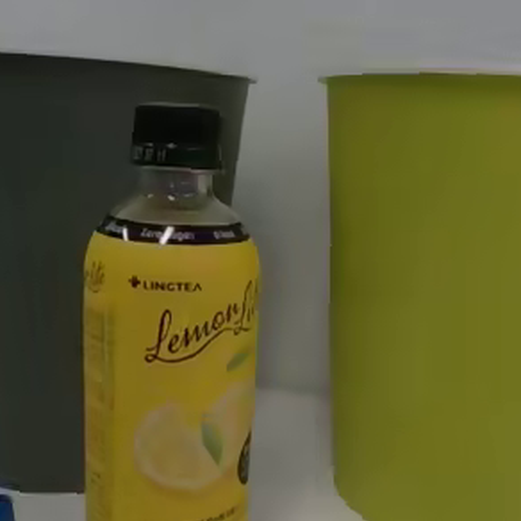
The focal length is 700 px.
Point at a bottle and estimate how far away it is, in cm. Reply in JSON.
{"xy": [170, 300], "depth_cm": 22.6}
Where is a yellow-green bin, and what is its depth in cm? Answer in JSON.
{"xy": [491, 289], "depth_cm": 30.5}
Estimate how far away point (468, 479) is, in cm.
33.5
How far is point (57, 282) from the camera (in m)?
0.348
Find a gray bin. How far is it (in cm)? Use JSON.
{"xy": [4, 186], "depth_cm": 32.9}
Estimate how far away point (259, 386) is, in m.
0.560
